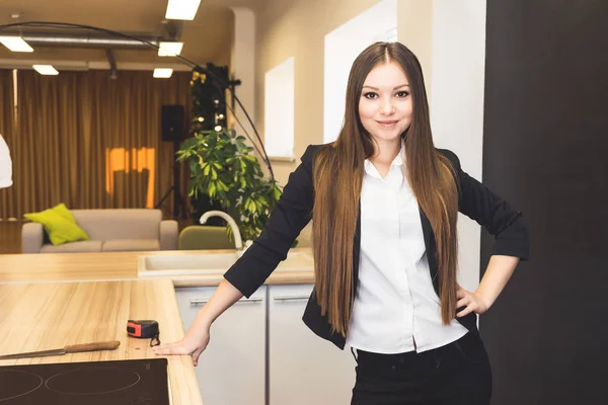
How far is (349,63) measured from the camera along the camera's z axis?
15.4ft

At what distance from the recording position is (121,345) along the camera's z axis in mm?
1750

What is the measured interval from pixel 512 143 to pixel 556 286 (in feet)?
1.87

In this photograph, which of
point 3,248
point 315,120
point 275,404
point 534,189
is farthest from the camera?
point 3,248

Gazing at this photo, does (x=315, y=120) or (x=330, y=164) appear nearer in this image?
(x=330, y=164)

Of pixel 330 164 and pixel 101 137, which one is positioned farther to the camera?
pixel 101 137

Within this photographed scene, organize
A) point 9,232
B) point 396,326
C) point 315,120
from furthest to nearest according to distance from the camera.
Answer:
point 9,232
point 315,120
point 396,326

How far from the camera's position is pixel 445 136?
277cm

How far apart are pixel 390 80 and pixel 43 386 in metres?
0.96

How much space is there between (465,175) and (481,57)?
1.16 metres

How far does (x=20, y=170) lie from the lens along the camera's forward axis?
1307 centimetres

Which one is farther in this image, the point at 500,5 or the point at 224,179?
the point at 224,179

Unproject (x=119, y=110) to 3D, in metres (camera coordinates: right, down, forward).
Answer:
(-3.43, -1.70, 13.40)

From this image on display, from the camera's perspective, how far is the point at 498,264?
1.78m

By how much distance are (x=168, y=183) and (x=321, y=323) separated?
12.3 m

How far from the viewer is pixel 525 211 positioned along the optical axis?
2.49 metres

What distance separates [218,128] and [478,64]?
601cm

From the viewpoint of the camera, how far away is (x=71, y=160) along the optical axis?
43.6 ft

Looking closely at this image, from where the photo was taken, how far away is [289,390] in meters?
3.13

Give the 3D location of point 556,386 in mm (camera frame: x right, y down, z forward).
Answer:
(807, 587, 2309)

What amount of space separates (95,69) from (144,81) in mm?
888

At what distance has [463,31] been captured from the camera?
273 cm

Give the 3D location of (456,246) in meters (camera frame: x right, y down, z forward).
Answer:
(0.36, 0.10, 1.69)
